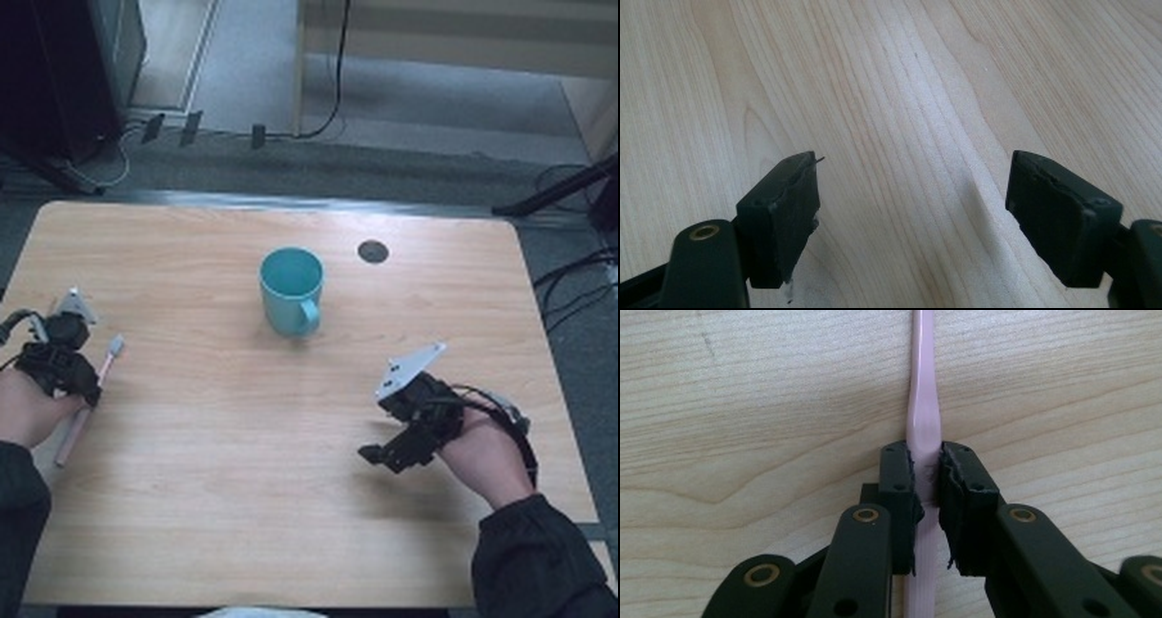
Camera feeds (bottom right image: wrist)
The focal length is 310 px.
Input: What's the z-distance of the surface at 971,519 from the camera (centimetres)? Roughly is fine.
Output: 8 cm
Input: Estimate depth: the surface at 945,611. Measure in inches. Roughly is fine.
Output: 5 in
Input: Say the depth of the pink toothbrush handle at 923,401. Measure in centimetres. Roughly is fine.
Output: 10 cm
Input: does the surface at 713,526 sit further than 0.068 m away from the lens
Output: yes
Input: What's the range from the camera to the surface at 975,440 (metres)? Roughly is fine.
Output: 0.11 m
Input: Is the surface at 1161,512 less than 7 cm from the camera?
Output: no
